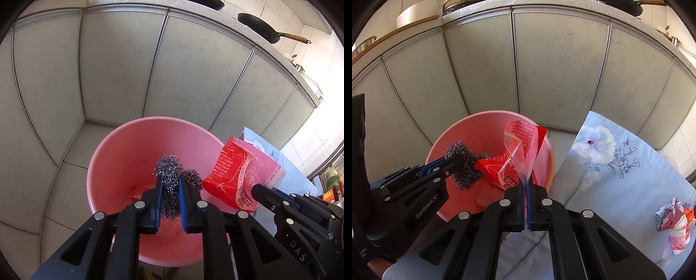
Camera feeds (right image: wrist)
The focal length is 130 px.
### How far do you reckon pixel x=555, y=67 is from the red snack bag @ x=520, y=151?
52.6 centimeters

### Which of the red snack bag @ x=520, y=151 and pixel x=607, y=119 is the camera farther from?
Pixel x=607, y=119

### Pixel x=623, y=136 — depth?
20.7 centimeters

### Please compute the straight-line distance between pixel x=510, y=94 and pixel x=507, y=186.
63.3 centimeters

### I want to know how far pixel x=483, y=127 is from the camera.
28.1 centimeters

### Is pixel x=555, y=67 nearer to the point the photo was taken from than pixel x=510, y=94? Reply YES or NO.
YES

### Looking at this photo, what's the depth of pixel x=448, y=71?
57.0 centimeters

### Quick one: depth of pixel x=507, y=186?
13.2 centimeters

